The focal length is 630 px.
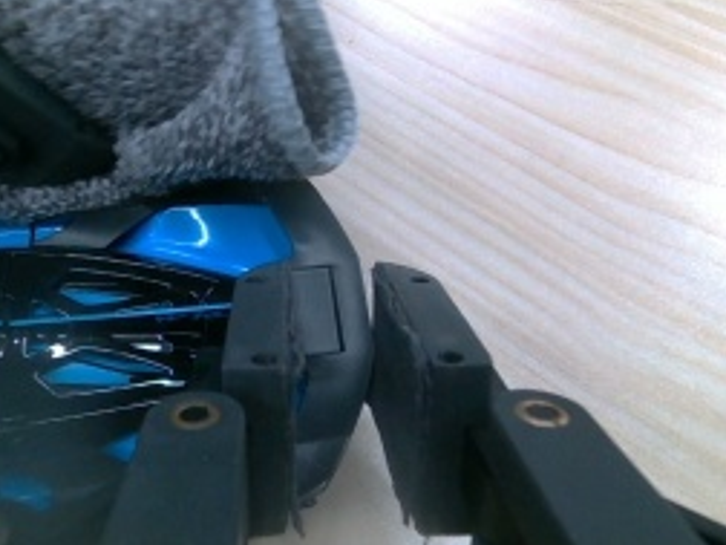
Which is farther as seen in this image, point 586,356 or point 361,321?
point 586,356

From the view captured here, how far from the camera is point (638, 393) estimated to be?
14.1 centimetres

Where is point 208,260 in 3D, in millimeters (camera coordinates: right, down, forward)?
(-25, -2, 97)

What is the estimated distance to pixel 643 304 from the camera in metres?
0.15

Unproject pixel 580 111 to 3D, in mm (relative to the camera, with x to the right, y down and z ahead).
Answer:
(60, -45, 184)

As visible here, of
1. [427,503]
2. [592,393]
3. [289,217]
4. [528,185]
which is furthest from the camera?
[528,185]

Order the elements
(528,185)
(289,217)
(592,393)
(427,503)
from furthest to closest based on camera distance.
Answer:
(528,185)
(592,393)
(289,217)
(427,503)

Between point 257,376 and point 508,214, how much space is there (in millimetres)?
108

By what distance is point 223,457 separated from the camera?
0.06m

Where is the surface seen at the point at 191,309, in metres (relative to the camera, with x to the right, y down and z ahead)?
(-0.026, 0.006, 0.093)

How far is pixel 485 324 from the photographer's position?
147 mm

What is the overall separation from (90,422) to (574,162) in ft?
0.46

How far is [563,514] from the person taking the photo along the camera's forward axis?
0.06 metres

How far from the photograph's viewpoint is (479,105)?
18.3 centimetres

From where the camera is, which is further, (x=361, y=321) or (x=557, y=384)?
(x=557, y=384)

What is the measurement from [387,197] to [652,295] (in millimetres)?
66

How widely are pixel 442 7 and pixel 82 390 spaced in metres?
0.17

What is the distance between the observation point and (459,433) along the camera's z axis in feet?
0.25

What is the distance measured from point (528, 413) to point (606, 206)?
0.356ft

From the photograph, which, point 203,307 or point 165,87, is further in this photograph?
point 165,87

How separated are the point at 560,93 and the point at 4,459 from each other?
6.64 inches

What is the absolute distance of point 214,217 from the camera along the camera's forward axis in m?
0.10

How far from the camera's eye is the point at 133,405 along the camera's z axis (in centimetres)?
8.4
